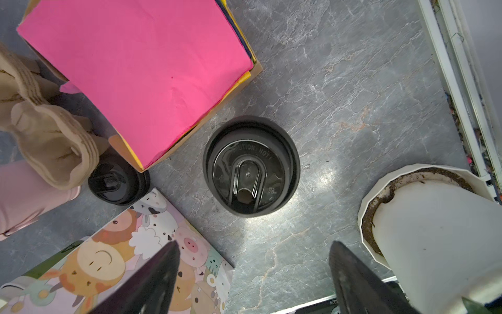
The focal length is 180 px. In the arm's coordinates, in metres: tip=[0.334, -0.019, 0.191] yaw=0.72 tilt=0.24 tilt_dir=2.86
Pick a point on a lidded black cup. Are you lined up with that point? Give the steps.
Lidded black cup: pixel (251, 165)
Going straight down, the gripper lands at: (262, 198)
Error right in the picture ≈ -0.009 m
Error up in the picture ≈ 0.026 m
Picture right, in the arm's axes = (cos(yaw), sin(yaw)) = (cos(0.72), sin(0.72)) = (0.752, 0.659)
Picture up, in the arm's axes = (-sin(yaw), cos(yaw)) = (-0.659, 0.752)
Move = error right * picture right + error up * picture up = -0.009 * (0.752, 0.659) + 0.026 * (-0.659, 0.752) = (-0.024, 0.014) m
New position = tip + move = (0.334, -0.019) + (-0.024, 0.014) = (0.310, -0.005) m
Distance to move = sqrt((-0.024)^2 + 0.014^2) = 0.028 m
Lined up (within 0.02 m)? 0.028 >= 0.02, so no
